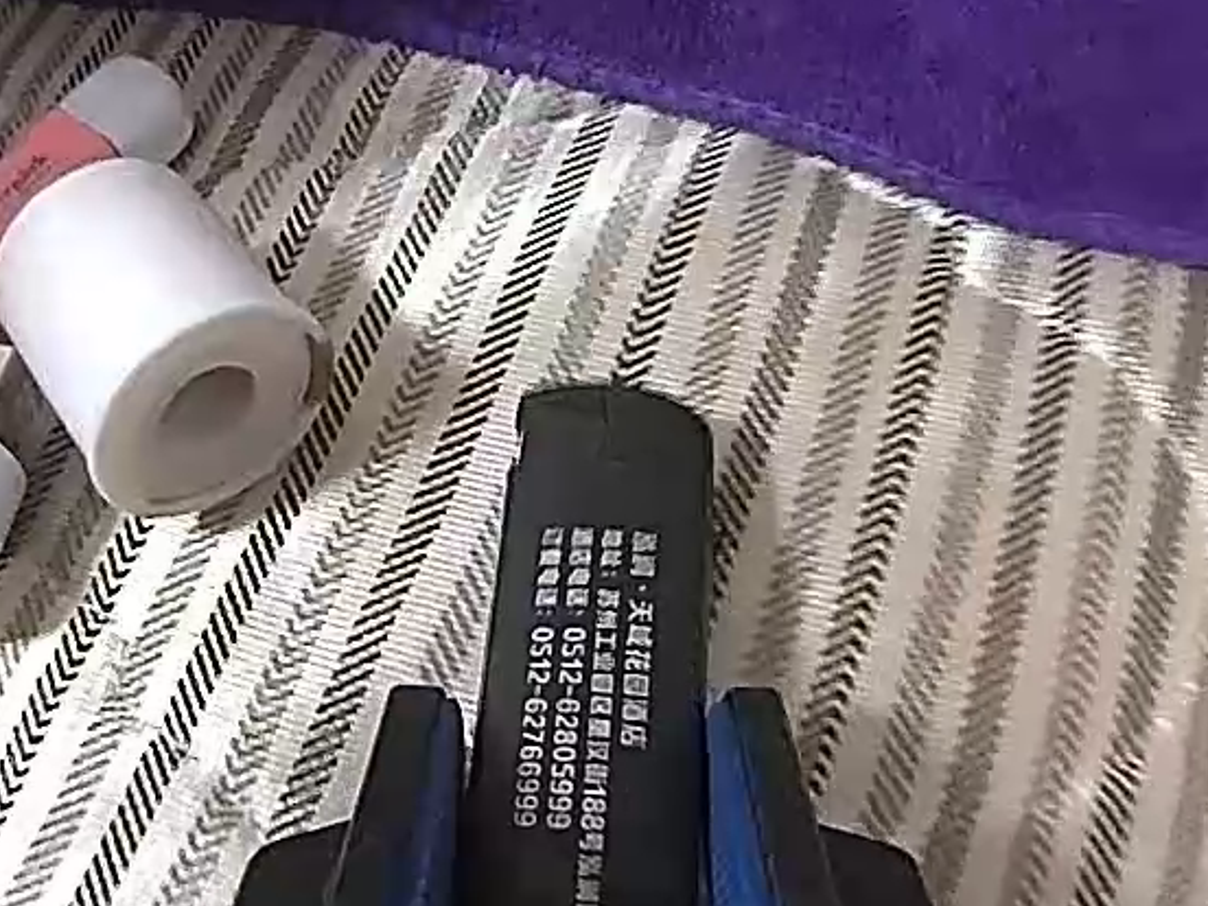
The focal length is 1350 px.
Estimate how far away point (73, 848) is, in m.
0.129
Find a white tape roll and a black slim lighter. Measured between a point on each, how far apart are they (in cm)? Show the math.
White tape roll: at (173, 364), depth ≈ 13.3 cm
Black slim lighter: at (585, 749), depth ≈ 11.4 cm
Difference across the image ≈ 5.4 cm
Depth difference = 13.3 - 11.4 = 1.9 cm
Distance = sqrt(difference across the image^2 + depth difference^2) = sqrt(5.4^2 + 1.9^2) = 5.7 cm
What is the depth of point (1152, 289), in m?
0.155
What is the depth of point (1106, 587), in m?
0.137
